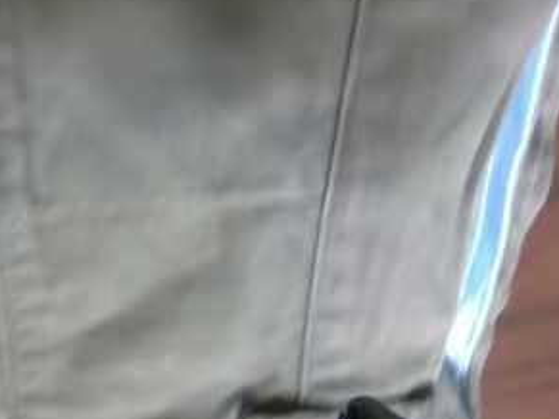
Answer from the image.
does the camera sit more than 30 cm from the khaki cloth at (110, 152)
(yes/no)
No.

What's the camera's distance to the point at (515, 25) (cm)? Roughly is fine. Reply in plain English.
The scene depth at the point at (515, 25) is 15 cm.

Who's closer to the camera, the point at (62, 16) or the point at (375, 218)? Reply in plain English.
The point at (62, 16) and the point at (375, 218) differ in depth, and the closer of them is the point at (62, 16).

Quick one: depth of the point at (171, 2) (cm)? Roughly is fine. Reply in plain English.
From the viewpoint of this photo, the point at (171, 2) is 13 cm away.

